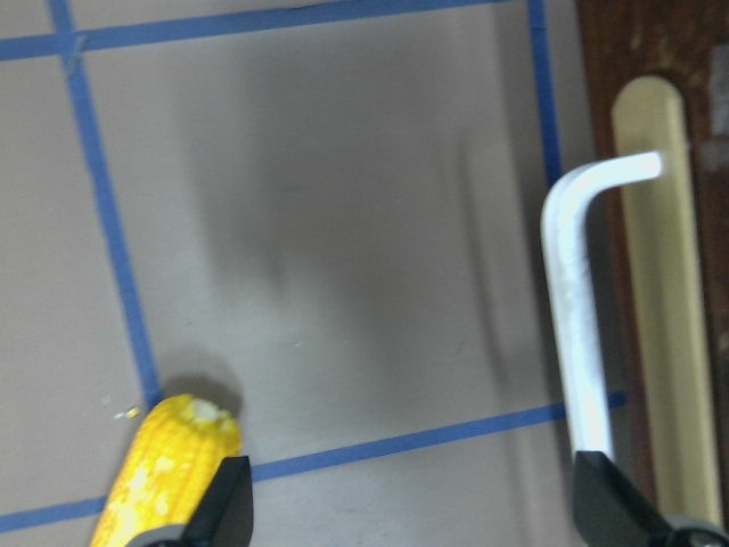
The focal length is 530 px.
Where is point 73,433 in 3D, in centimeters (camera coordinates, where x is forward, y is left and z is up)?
(28.2, 15.7, -8.4)

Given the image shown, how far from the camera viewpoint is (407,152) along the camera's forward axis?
0.944 ft

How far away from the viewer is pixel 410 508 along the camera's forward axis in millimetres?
314

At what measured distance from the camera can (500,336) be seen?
0.308m

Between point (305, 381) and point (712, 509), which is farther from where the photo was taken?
point (305, 381)

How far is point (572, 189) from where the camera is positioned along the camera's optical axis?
0.650 ft

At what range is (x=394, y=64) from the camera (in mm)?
281

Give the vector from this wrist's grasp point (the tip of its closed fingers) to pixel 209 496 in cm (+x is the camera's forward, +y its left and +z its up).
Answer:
(-3.7, 4.9, 0.6)

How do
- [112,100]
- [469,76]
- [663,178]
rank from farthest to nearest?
[469,76] > [112,100] > [663,178]

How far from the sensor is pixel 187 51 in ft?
0.872

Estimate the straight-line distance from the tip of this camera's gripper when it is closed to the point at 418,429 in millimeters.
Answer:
153

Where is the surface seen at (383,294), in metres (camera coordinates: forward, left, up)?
(0.296, -0.009, -0.011)

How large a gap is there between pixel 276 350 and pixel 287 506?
9.2cm

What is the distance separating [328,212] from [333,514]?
0.175 metres

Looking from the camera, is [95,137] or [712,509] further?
[95,137]

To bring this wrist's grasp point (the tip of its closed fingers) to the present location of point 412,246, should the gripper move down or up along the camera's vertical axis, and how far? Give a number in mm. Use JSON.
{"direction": "up", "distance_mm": 74}

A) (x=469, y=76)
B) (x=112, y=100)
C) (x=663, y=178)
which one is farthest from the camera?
(x=469, y=76)

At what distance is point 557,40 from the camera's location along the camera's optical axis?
29.1 cm

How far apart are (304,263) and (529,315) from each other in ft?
0.439

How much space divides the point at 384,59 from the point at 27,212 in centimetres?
19.8

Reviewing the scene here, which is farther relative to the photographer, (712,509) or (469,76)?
(469,76)

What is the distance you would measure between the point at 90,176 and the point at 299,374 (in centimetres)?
14.9

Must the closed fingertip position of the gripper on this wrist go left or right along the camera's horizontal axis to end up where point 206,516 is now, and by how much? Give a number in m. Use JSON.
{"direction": "left", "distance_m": 0.047}

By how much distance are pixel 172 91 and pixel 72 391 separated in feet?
0.542

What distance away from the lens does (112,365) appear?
0.280 meters

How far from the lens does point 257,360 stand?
29.1 cm

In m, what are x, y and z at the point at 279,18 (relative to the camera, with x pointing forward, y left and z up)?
(0.270, 0.045, 0.131)
